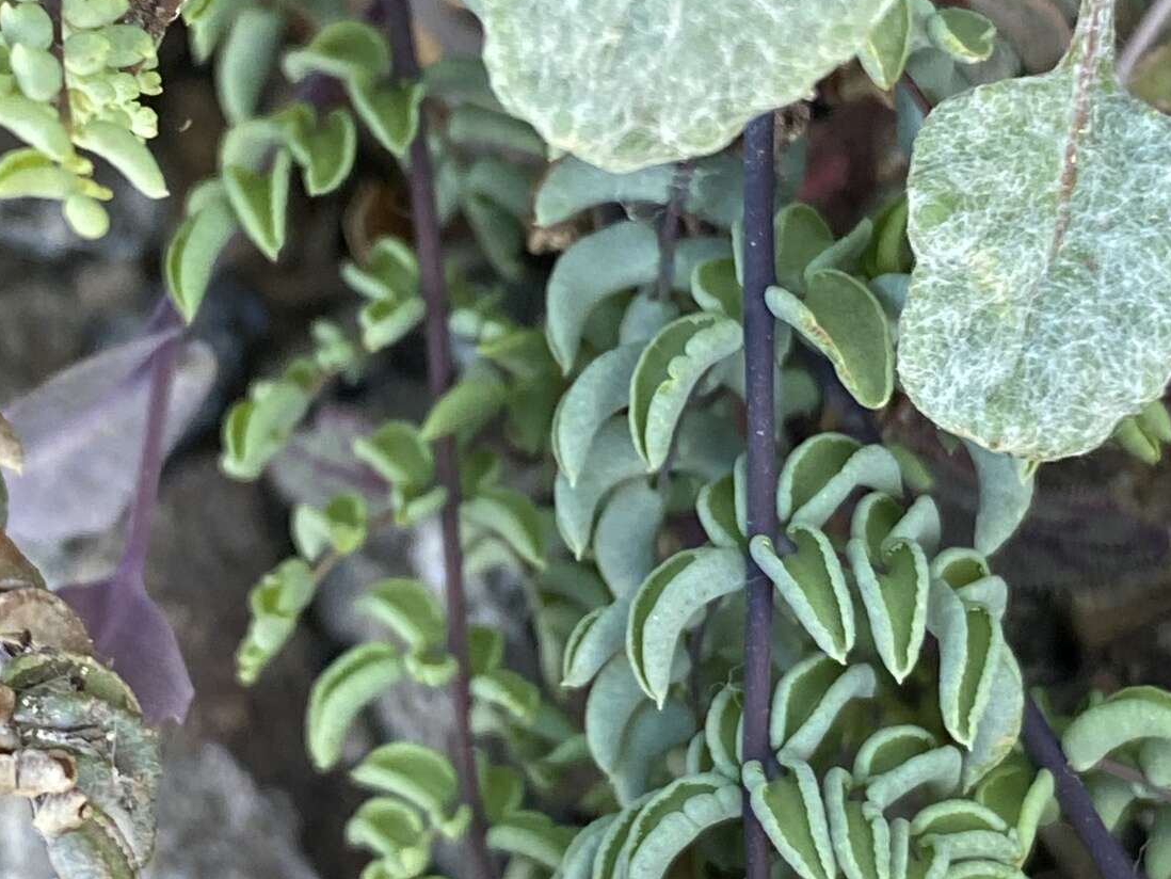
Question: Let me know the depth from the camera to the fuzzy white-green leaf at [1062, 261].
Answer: 12.1 cm

